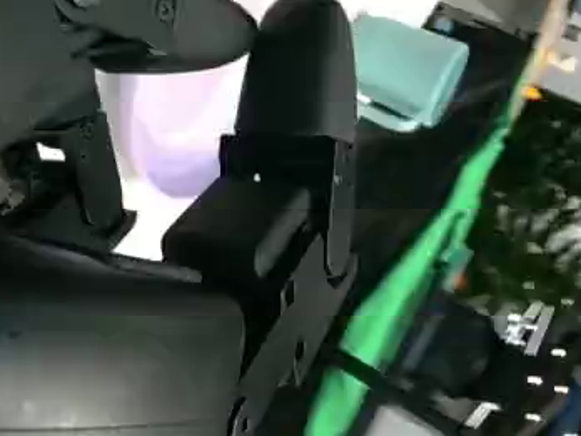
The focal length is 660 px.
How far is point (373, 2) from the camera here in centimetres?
58.8

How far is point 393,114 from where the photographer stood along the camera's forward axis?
584 millimetres

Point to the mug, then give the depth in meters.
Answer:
(409, 81), 0.548 meters

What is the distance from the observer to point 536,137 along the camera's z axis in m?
3.777

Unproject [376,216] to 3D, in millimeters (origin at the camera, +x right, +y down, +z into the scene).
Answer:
(128, -4, 1002)

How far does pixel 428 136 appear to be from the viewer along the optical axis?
1.079 metres

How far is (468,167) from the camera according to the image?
1.106 metres

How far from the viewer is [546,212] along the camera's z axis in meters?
3.900

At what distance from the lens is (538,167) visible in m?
3.819

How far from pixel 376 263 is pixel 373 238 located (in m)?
0.038

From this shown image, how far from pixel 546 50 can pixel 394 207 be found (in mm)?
1524

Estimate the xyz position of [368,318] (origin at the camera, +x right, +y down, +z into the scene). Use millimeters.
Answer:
(112, 146, 984)

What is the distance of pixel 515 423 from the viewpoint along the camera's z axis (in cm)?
435.2
